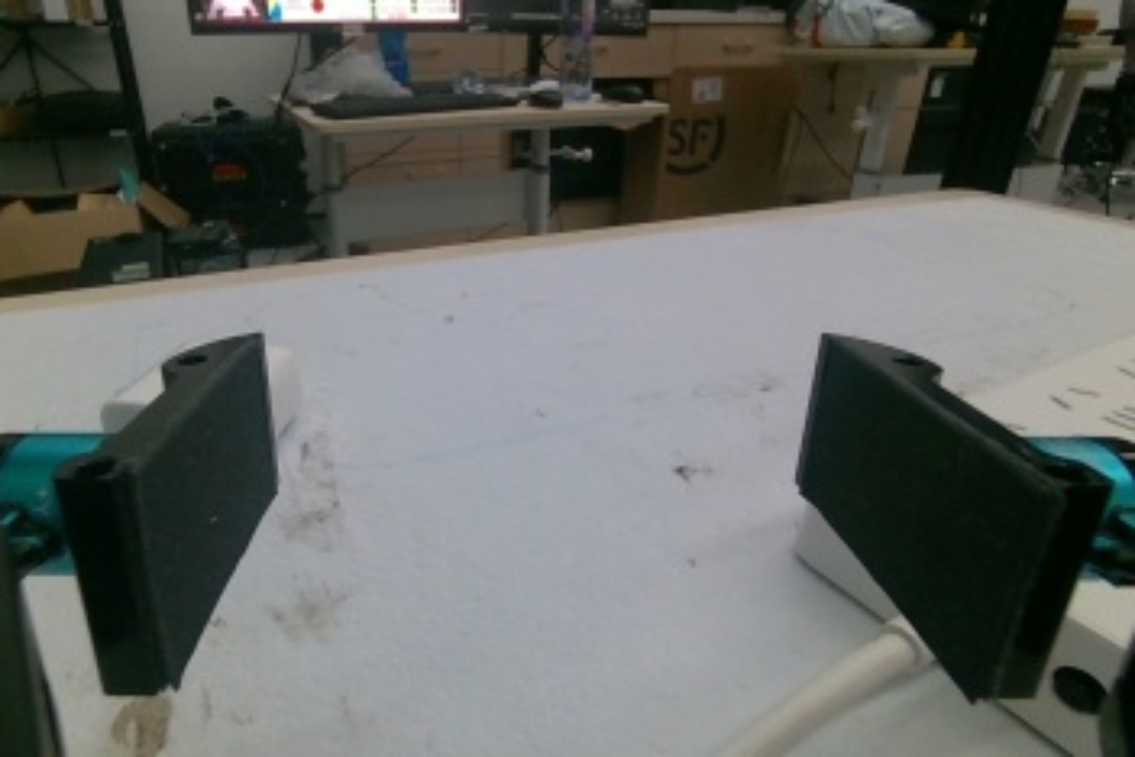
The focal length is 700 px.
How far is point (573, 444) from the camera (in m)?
0.247
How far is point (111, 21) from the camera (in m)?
2.391
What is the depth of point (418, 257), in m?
0.443
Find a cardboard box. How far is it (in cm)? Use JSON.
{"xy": [700, 160], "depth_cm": 260.1}
